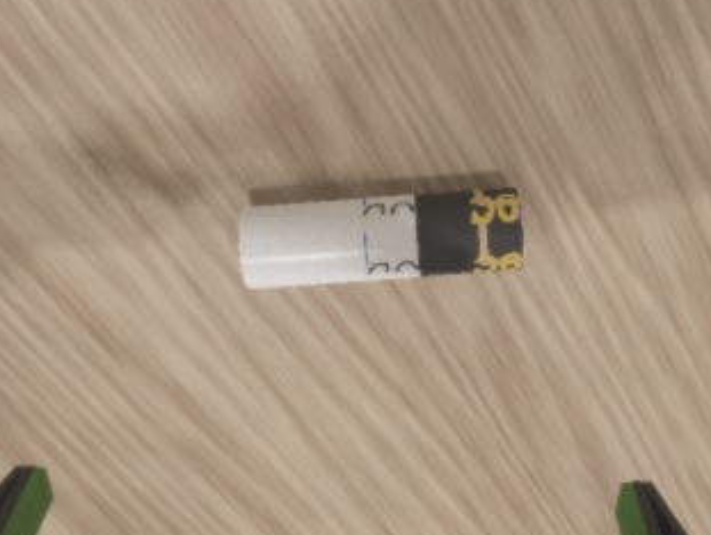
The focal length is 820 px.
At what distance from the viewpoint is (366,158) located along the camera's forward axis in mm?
211

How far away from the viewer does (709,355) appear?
0.240 meters

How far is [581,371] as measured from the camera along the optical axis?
245 millimetres

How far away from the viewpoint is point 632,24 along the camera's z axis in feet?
0.621

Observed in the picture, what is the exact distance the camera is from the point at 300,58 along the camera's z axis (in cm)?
19.7

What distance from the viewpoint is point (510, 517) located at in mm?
278

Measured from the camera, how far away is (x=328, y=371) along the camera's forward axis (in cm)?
24.8

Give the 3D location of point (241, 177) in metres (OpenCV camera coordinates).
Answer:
(-0.030, -0.024, 0.215)

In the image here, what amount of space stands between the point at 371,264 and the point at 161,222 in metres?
0.061

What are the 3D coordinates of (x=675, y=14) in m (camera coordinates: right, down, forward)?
(0.075, -0.059, 0.188)

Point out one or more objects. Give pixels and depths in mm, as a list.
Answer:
- battery (380,238): 200 mm

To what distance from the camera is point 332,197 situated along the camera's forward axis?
217 millimetres
